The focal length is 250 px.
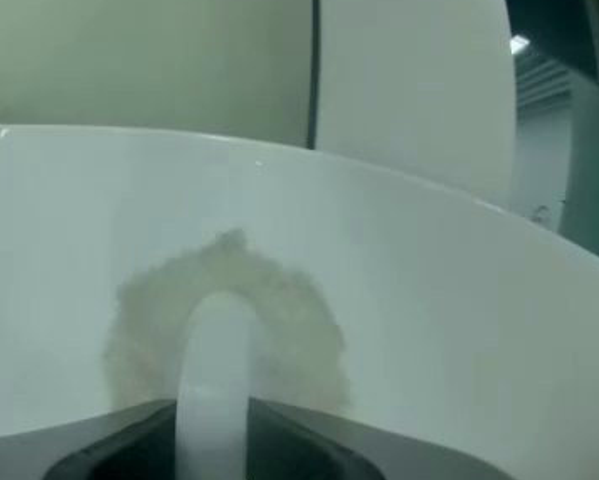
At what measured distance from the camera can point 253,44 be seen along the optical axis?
38.8 cm

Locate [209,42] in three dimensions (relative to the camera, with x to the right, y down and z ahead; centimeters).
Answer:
(-13.7, -35.9, 38.6)

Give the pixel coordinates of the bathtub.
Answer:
[500,330]

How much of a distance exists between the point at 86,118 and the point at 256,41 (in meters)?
0.39

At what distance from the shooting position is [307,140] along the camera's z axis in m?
0.42

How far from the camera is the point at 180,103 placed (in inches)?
16.09

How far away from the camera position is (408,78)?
0.24m

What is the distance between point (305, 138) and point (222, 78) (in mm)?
179

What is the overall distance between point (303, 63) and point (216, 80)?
150 mm

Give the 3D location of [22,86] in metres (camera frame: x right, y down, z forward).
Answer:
(-0.690, -0.463, 0.383)

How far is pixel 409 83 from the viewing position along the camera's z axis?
244 millimetres

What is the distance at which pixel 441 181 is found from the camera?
0.26 metres

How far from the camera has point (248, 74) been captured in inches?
15.75

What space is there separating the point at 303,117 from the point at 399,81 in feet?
0.65

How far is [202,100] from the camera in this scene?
0.41 meters
